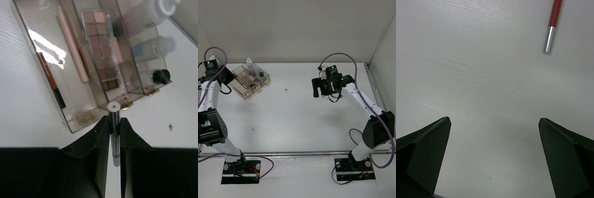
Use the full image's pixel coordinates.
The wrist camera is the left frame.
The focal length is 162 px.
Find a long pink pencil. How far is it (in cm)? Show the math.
Position in the image: (72, 47)
Endpoints: (58, 11), (85, 82)
Apparent size = √((85 − 58)² + (82 − 11)²) = 76 px
Actual size ≈ 13.2 cm
Depth = focal length × actual size / apparent size = 162 × 13.2 / 76 = 28.1 cm
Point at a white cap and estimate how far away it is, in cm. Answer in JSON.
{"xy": [157, 11], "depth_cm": 23.6}
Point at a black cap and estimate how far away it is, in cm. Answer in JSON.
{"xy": [160, 76], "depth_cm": 30.3}
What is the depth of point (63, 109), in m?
0.303
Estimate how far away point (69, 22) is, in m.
0.282
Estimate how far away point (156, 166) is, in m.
0.032
